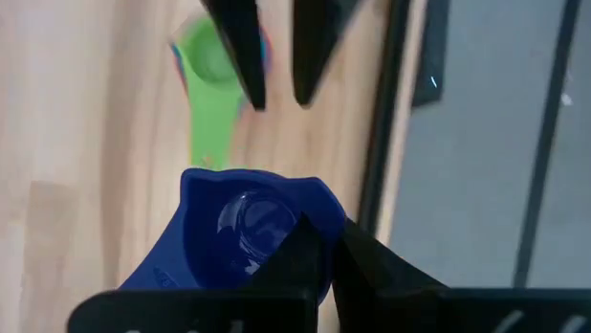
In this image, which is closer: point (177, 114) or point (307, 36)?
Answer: point (307, 36)
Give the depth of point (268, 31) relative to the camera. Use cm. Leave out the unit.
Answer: 32.4
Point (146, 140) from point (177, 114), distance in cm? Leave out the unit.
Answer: 4.1
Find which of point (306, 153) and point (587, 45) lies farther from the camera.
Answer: point (587, 45)
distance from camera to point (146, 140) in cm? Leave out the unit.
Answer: 31.8
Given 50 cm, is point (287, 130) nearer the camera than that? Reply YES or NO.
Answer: YES.
